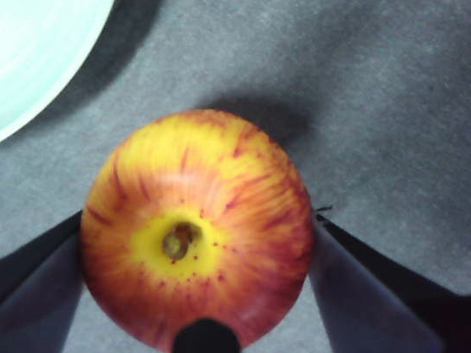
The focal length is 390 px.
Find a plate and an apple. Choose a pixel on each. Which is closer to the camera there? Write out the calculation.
Plate: pixel (14, 8), depth ≈ 16.0 cm
Apple: pixel (197, 225), depth ≈ 10.2 cm
Depths: 10.2 < 16.0
Closer: apple
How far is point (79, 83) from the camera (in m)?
0.165
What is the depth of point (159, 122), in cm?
11.0
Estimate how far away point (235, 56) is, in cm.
15.9
